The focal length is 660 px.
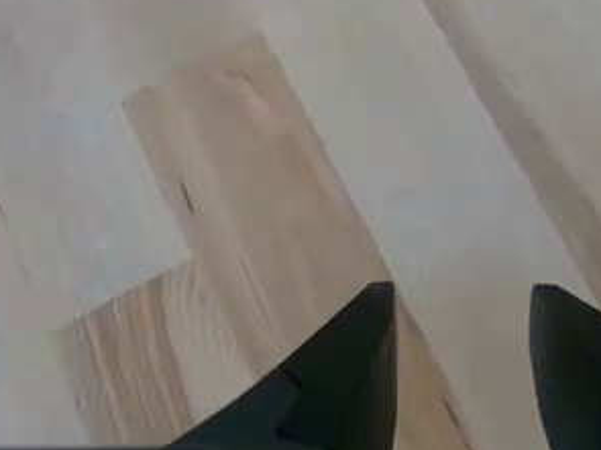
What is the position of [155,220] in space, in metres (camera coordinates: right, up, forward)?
(-0.038, 0.001, 0.184)

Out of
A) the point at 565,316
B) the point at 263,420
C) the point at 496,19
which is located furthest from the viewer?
the point at 496,19

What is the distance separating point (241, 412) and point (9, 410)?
13.9cm

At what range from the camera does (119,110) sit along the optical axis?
0.189 metres

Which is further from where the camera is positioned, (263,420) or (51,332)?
(51,332)

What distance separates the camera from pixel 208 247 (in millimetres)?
180

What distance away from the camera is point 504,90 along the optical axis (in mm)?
172

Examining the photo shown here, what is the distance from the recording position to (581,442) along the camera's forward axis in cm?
8.0

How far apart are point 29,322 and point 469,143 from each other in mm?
125

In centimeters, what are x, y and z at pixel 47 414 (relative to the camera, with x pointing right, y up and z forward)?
(-6.3, -4.8, 18.2)

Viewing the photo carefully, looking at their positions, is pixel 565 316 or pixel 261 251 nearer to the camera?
pixel 565 316

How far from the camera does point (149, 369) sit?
0.588 ft

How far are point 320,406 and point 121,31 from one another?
154mm

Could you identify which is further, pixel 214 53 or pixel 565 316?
pixel 214 53

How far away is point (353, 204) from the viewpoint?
17.5cm

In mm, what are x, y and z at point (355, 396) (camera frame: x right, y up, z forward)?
(6, -18, 69)

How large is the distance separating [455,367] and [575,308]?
0.079 meters

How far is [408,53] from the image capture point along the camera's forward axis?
0.582 ft

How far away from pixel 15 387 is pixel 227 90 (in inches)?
3.73

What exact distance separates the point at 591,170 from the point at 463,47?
4.8 centimetres

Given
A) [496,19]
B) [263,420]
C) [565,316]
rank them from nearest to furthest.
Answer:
[263,420] < [565,316] < [496,19]

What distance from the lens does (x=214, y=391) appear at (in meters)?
0.176

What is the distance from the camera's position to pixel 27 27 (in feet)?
0.645
